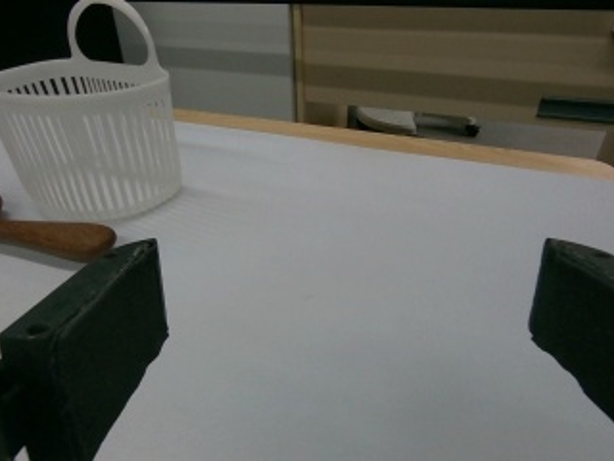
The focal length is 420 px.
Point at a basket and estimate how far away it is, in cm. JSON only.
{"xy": [83, 145], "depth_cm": 27.3}
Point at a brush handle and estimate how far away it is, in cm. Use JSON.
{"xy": [48, 235], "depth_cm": 26.6}
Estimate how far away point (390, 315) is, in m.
0.226
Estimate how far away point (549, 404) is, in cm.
17.8
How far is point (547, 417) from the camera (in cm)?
17.4
